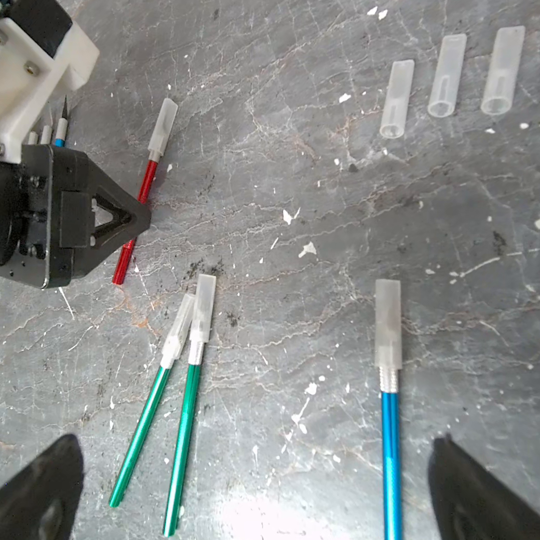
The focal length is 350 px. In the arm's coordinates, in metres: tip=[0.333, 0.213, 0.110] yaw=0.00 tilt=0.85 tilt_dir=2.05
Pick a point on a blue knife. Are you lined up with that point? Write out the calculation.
Blue knife: pixel (391, 427)
Spot straight below the gripper: (350, 407)
Error right in the picture ≈ 0.020 m
Error up in the picture ≈ -0.006 m
Picture right, in the arm's axes = (cos(yaw), sin(yaw)) = (cos(0.00), sin(0.00)) = (1.000, 0.000)
Picture up, in the arm's axes = (-sin(yaw), cos(yaw)) = (0.000, 1.000)
Move = error right × picture right + error up × picture up = 0.020 × (1.000, 0.000) + (-0.006) × (0.000, 1.000) = (0.020, -0.006) m
New position = tip + move = (0.333, 0.213) + (0.020, -0.006) = (0.353, 0.207) m
Length of the move = √(0.020² + (-0.006)²) = 0.021 m
Lined up (within 0.02 m)? 0.021 ≥ 0.02, so no
